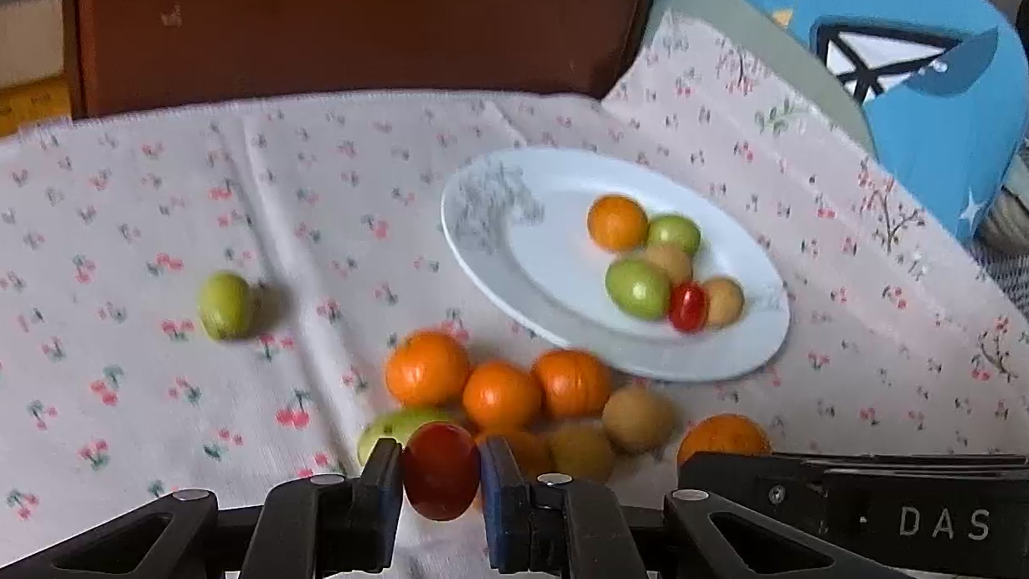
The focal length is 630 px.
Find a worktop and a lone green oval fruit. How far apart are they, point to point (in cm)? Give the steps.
Worktop: pixel (51, 326), depth ≈ 23.8 cm
Lone green oval fruit: pixel (225, 307), depth ≈ 24.6 cm
Difference in the image plane ≈ 8.5 cm
Depth difference = 24.6 - 23.8 = 0.8 cm
Straight-line distance = √(difference in the image plane² + depth difference²) = √(8.5² + 0.8²) = 8.5 cm
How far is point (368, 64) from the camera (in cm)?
43.4
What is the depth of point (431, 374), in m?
0.23
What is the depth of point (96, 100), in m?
0.36
